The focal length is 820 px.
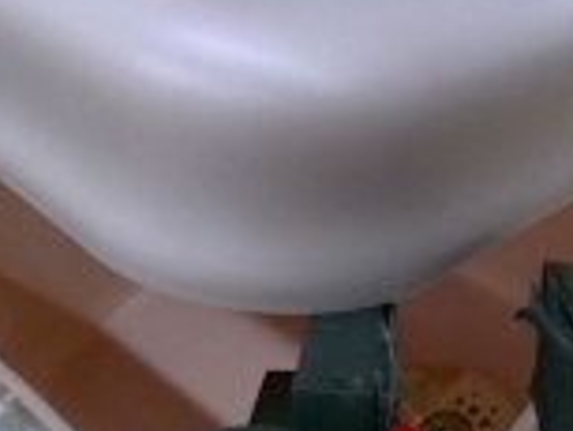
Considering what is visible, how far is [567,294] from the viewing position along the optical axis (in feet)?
0.300

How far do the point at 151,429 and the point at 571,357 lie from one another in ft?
0.822

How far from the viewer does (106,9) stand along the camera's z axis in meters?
0.094

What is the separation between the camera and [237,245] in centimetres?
8.9

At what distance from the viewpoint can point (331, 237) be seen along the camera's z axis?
0.088 metres

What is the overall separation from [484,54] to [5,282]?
0.837ft

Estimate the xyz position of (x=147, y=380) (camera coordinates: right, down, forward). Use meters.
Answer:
(-0.054, 0.065, 0.327)

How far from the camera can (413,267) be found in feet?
0.300

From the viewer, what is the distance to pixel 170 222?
0.090 metres

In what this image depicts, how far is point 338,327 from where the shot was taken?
0.289 feet

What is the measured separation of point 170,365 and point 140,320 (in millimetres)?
30

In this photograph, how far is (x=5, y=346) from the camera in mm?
310

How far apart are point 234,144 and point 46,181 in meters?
0.030

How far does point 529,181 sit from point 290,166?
0.117 ft

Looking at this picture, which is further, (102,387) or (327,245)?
(102,387)

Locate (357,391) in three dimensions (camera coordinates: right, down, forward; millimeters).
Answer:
(7, 16, 75)

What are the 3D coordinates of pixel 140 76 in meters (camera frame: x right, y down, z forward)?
(-0.015, -0.014, 0.088)

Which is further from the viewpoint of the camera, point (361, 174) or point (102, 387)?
point (102, 387)

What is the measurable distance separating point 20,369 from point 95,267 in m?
0.048

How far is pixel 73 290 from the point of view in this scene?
335 millimetres

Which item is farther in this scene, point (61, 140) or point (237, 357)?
point (237, 357)
